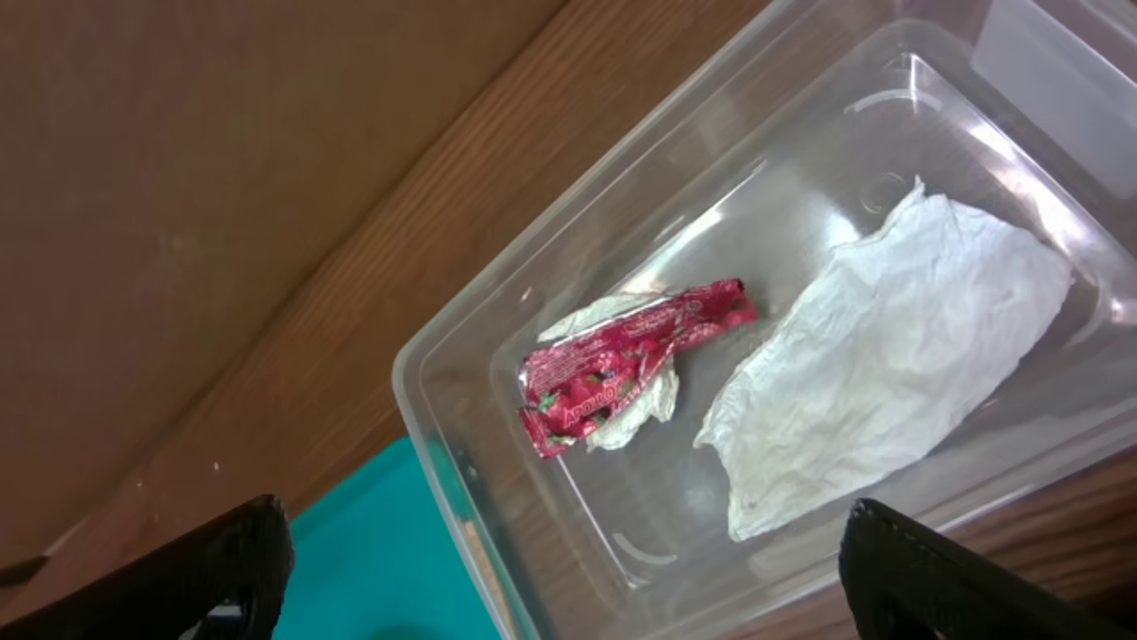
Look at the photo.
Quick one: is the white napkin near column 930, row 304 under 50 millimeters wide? no
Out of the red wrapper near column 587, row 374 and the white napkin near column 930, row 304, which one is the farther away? the red wrapper
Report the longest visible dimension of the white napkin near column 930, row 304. 179 millimeters
